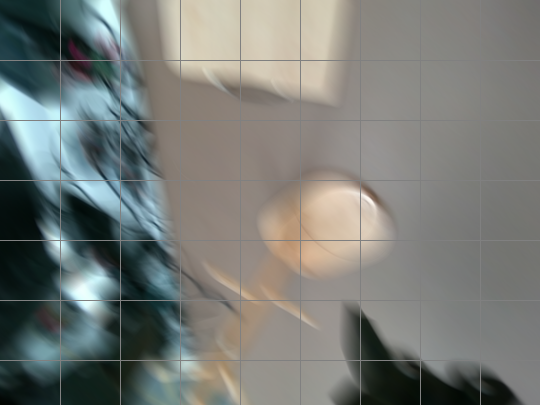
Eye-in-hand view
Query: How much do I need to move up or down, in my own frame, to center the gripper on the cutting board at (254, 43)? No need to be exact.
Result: up: 243 mm
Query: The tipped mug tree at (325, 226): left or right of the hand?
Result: right
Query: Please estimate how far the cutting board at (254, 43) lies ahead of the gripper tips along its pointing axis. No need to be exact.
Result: approx. 263 mm
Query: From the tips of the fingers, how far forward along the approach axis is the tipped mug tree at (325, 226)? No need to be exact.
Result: approx. 353 mm
